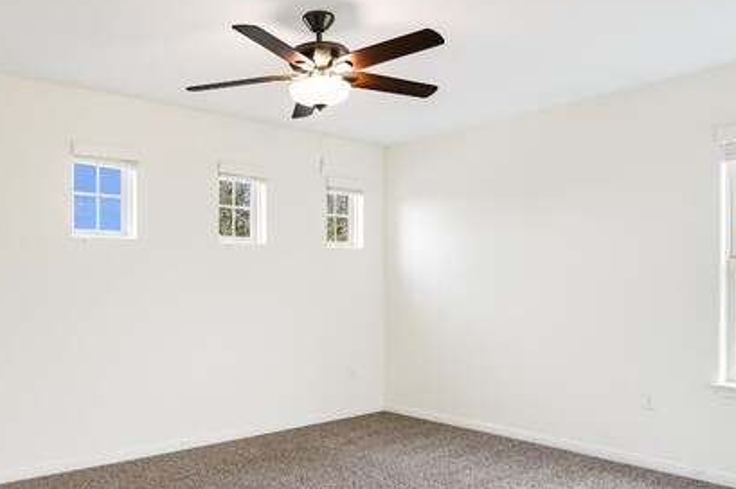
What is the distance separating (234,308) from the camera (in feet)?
15.6

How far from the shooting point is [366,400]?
18.9ft

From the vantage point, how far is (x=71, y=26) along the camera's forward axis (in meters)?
3.00

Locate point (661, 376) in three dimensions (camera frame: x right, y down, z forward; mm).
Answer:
(1903, 878, 4233)

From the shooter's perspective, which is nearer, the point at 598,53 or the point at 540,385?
the point at 598,53

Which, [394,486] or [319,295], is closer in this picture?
[394,486]

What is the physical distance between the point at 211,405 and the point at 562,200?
3087 mm

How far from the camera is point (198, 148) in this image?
15.1 ft

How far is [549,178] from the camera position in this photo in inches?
192

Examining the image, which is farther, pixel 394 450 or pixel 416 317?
pixel 416 317

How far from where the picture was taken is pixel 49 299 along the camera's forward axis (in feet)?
12.3

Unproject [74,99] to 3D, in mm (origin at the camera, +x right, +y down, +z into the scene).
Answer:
(-1970, -974, 3926)

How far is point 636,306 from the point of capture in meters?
4.38

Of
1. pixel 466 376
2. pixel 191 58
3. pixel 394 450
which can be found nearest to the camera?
pixel 191 58

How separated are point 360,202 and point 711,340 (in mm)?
3023

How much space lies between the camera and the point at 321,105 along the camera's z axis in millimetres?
2999

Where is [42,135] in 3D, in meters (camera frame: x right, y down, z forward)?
(-2.12, -0.71, 3.77)

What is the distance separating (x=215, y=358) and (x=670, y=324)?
3.18 metres

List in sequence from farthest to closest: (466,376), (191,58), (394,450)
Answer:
(466,376) > (394,450) > (191,58)

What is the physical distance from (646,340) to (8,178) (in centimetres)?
430

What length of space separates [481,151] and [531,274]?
1.12 meters

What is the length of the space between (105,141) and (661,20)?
3.38 m

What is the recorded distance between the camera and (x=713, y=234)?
160 inches
